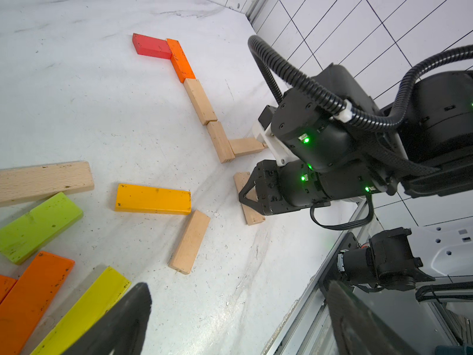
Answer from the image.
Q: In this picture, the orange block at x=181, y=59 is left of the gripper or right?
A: left
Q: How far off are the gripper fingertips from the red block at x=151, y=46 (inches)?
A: approximately 15.8 in
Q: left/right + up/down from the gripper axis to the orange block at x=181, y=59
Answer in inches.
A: left by 3.9 in and up by 4.2 in
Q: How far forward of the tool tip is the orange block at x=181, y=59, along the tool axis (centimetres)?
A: approximately 37.6 cm
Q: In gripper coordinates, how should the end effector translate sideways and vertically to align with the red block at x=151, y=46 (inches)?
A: left by 5.8 in and up by 4.9 in
